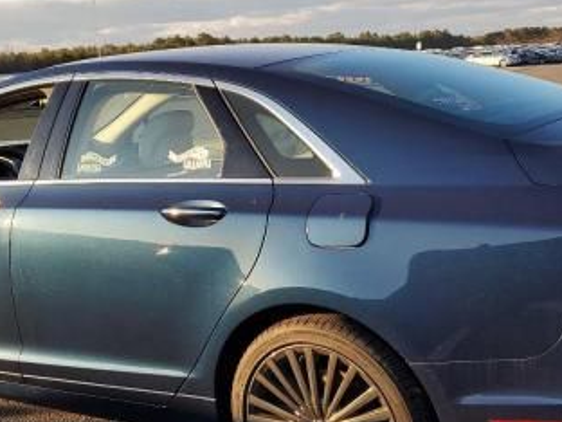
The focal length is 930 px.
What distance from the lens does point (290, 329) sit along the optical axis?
3069mm

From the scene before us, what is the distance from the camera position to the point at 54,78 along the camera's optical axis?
392 cm

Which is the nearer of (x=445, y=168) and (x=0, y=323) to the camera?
(x=445, y=168)

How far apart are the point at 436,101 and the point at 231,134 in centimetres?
74

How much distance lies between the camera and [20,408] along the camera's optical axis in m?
4.51

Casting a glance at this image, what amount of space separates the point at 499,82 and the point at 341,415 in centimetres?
159

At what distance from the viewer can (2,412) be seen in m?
4.47

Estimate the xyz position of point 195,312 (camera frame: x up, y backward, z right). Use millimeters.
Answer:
(-362, -3280, -304)

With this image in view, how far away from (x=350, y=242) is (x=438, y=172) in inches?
13.9

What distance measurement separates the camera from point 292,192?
3109mm

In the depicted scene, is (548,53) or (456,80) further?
(548,53)

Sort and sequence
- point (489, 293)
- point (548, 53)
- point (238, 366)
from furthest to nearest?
1. point (548, 53)
2. point (238, 366)
3. point (489, 293)

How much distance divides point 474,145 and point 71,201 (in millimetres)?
1624

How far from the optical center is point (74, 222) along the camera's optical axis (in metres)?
3.59

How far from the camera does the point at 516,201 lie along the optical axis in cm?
275

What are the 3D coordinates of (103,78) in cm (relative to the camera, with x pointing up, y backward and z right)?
(54, -380, -72)

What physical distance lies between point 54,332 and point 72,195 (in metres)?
0.56

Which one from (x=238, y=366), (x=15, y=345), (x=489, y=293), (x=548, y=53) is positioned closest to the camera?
(x=489, y=293)

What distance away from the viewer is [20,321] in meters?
3.80

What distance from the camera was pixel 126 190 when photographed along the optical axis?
3533mm

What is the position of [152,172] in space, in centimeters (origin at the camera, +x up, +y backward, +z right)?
(15, -355, -49)

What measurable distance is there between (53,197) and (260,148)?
3.20 ft

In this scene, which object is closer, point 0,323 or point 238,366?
point 238,366
